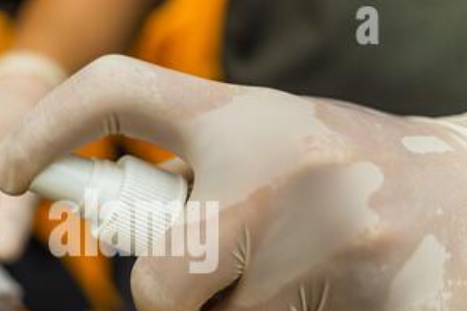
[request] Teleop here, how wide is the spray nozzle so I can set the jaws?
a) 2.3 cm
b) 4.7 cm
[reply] a) 2.3 cm
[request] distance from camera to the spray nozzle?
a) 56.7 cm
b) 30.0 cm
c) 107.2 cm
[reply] b) 30.0 cm
